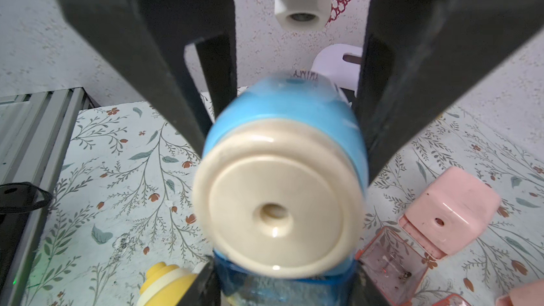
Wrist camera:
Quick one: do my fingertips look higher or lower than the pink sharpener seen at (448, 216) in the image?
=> lower
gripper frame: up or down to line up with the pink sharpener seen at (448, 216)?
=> down
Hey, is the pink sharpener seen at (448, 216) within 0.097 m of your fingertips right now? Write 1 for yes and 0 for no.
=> 0
